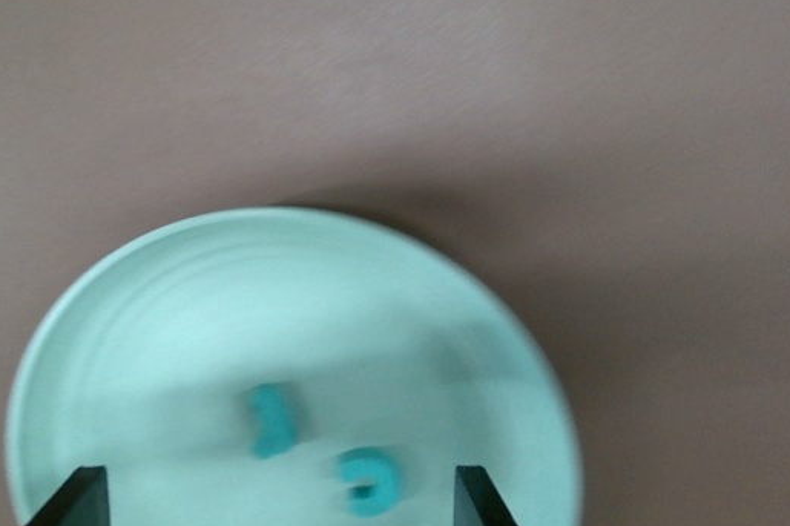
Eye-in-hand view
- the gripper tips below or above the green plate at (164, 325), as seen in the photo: Below.
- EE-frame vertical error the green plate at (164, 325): Up by 3.2 cm.
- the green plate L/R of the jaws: Left.
